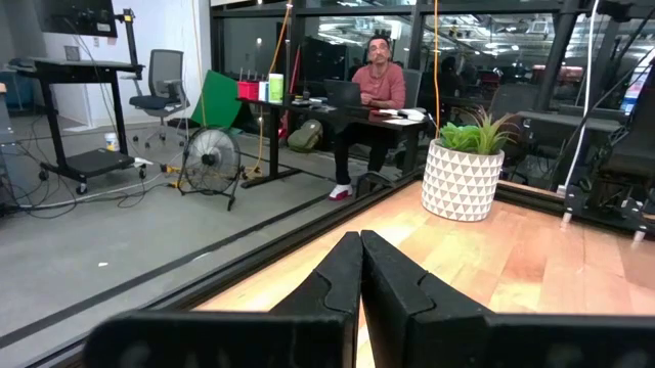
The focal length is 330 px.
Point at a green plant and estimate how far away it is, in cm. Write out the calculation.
Pixel: (481, 138)
Edge pixels: (444, 127), (509, 135)
Size in pixels = √((509 − 444)² + (135 − 127)²) = 65 px
Actual size ≈ 11.3 cm
Depth = focal length × actual size / size in pixels = 330 × 11.3 / 65 = 57.4 cm
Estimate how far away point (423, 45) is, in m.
3.23
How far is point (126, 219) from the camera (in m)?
2.19
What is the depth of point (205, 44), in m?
4.01
